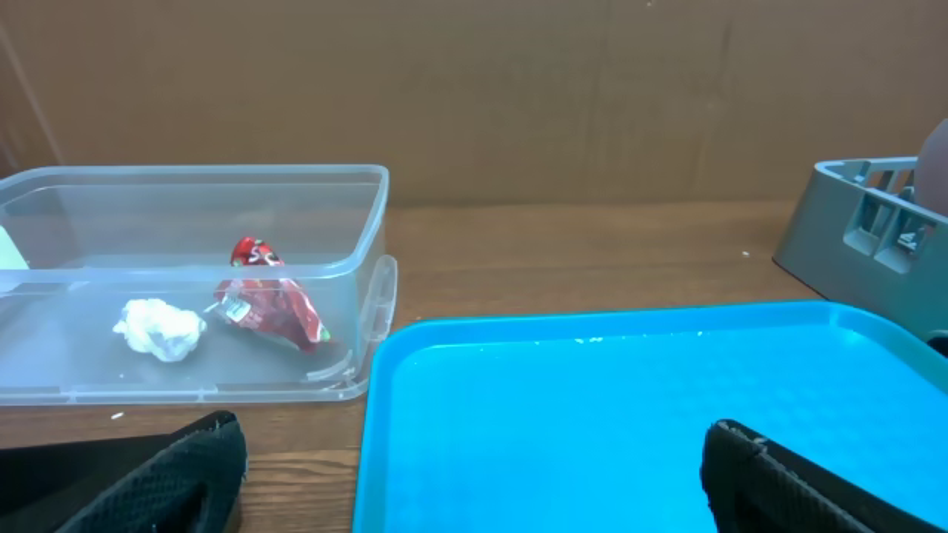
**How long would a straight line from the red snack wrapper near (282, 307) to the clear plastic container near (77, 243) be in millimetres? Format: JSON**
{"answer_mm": 303}

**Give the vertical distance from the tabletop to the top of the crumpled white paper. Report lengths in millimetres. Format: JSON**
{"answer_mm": 83}

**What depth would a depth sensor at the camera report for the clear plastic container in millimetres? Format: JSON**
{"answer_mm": 444}

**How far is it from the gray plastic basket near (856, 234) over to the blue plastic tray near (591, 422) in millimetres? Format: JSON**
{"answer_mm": 309}

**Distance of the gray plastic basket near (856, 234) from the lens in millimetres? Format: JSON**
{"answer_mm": 418}

